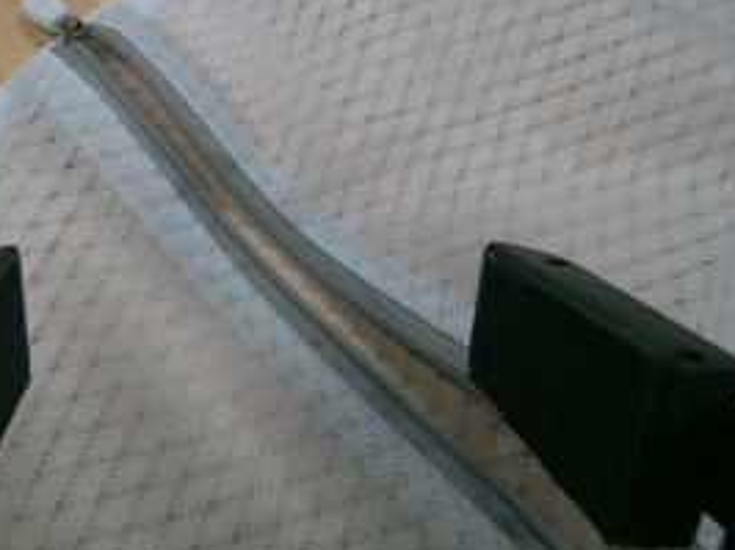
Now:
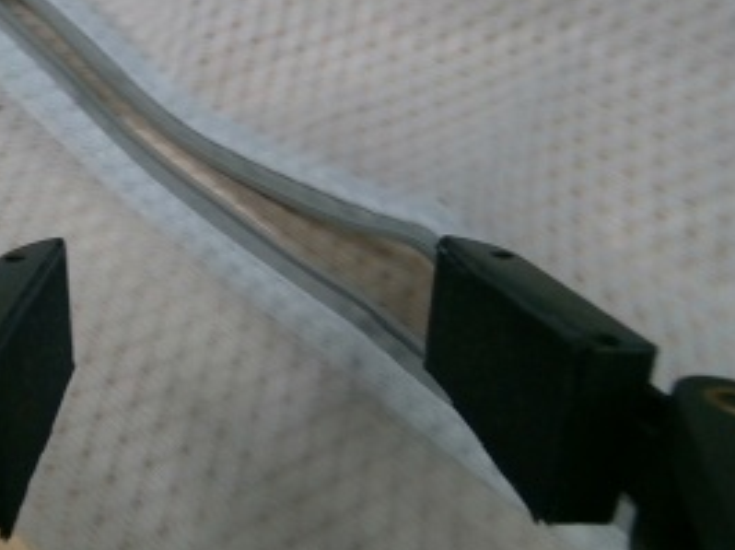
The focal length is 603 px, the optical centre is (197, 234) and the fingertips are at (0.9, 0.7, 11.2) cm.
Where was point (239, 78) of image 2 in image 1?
[367, 183]
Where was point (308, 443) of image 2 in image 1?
out of view
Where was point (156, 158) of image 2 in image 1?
[260, 266]
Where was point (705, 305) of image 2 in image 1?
out of view
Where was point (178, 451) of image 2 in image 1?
out of view
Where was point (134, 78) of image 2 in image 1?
[244, 168]
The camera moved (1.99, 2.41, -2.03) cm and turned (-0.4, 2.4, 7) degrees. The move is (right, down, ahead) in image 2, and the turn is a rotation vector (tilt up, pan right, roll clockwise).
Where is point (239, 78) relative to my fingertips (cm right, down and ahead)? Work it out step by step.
Same point in image 1: (367, 183)
Lens distortion: small
Without the rotation = (367, 183) rotated by (0.4, -2.4, -7) degrees = (333, 161)
Shift in x = 333 − 239 = 94 px
Pixels from centre = 333 − 197 = 136 px
Depth = (focal length × move right − pixels from centre × move ahead) / shift = (603 × 1.99 − 136 × (-2.03)) / 94 = (1199.97 − (-276.08)) / 94 = 1476.05 / 94 = 15.7 cm
Right of the camera = (x − centre x) × depth / focal length = (239 − 197) × 15.7 / 603 = 1.1 cm
Down from the camera = (y − centre y) × depth / focal length = (78 − 234) × 15.7 / 603 = -4.1 cm
Offset = (right, down, depth) − fingertips = (1.1, -4.1, 15.7) − (0.9, 0.7, 11.2) = (0.2, -4.8, 4.5) cm
Would the fingertips close on that exact spot? no
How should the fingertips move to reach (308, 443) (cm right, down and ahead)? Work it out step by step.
Same point in image 1: out of view, so can't triangulate
Depth ≈ 11.9 cm
Right of the camera = (x − centre x) × depth / focal length = (308 − 197) × 11.9 / 603 = 2.2 cm
Down from the camera = (y − centre y) × depth / focal length = (443 − 234) × 11.9 / 603 = 4.1 cm
Offset = (right, down, depth) − fingertips = (2.2, 4.1, 11.9) − (0.9, 0.7, 11.2) = (1.3, 3.4, 0.7) cm
Would the fingertips close on that exact spot? no
